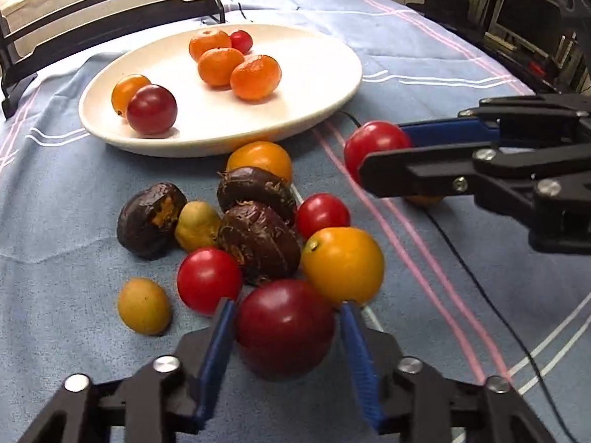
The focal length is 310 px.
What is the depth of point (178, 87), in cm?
25.8
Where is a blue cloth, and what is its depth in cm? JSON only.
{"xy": [43, 253], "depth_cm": 15.0}
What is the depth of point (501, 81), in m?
0.330
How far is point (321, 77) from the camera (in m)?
0.263
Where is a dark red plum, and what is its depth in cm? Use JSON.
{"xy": [285, 328], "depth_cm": 10.4}
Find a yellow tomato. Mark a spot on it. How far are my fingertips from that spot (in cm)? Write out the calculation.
Where the fingertips would meet: at (286, 311), depth ~ 13.1 cm
Yellow tomato: at (343, 266), depth ~ 12.0 cm
Forward = object depth - fingertip depth = 12.0 - 13.1 = -1.1 cm
Right of the fingertips ~ 2.3 cm
Down from the fingertips ~ -2.1 cm
Distance = sqrt(forward**2 + right**2 + down**2) = sqrt((-1.1)**2 + 2.3**2 + (-2.1)**2) = 3.3 cm
